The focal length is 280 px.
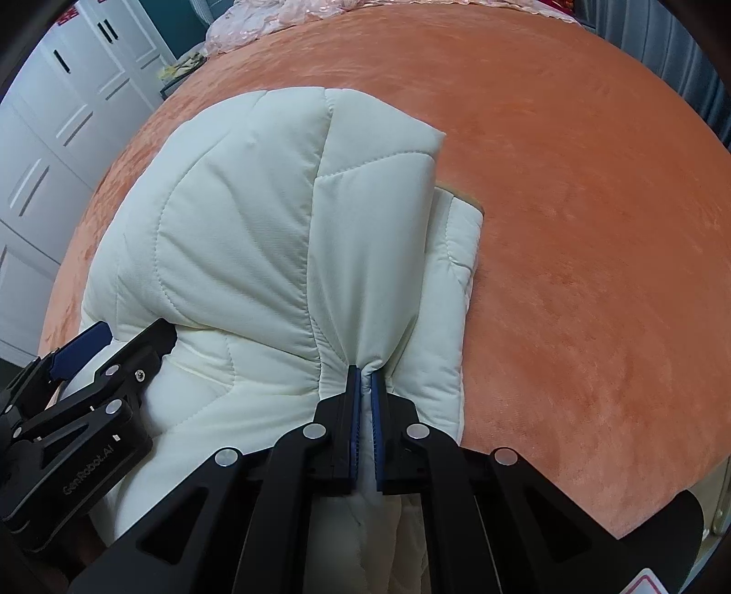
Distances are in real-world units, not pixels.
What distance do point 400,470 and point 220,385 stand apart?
8.8 centimetres

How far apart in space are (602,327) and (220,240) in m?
0.208

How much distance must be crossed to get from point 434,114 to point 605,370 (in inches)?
10.40

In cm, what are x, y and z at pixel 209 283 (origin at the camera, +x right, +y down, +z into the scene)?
(-6.3, -1.1, 9.9)

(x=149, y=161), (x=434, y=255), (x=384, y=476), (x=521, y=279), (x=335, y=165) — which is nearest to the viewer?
(x=384, y=476)

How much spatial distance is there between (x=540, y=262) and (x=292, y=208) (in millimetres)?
149

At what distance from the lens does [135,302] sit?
4.25 inches

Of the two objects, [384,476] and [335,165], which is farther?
[335,165]

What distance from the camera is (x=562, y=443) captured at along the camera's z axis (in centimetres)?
11.7

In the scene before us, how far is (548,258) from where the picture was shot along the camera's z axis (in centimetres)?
15.5

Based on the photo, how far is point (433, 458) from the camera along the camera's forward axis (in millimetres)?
61

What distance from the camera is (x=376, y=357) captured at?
103 mm

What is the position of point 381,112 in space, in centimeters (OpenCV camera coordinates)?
(0.5, -7.8, 9.3)

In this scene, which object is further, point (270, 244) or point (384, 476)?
point (270, 244)

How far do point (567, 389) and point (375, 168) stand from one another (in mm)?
150

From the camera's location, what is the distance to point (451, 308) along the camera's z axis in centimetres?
11.4

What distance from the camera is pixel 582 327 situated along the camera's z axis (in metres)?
0.136

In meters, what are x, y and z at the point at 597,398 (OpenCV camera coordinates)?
(0.135, 0.052, 0.122)

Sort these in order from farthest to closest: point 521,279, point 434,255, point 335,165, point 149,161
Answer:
point 149,161, point 521,279, point 434,255, point 335,165

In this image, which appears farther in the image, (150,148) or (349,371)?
(150,148)

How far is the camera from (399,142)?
0.094m

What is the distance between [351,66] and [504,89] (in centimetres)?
23.4

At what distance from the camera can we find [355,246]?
0.317 ft
